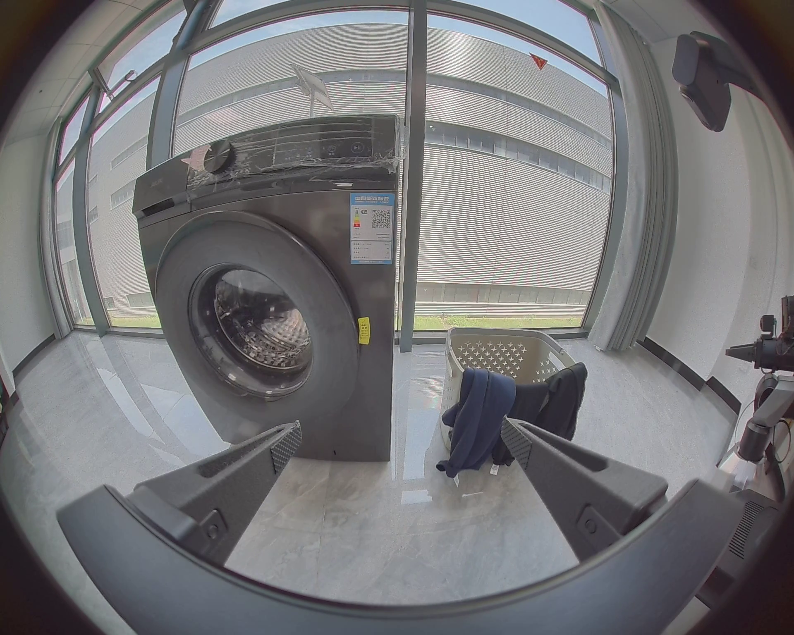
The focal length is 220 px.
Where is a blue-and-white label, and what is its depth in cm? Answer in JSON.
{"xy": [370, 208], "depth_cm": 29.7}
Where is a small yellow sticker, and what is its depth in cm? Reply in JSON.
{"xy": [362, 321], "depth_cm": 37.3}
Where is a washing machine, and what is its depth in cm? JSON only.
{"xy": [266, 230], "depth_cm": 26.6}
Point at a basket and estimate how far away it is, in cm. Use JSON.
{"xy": [525, 356], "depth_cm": 70.2}
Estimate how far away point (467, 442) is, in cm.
45.6
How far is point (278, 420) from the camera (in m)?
0.45
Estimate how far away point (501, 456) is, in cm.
50.9
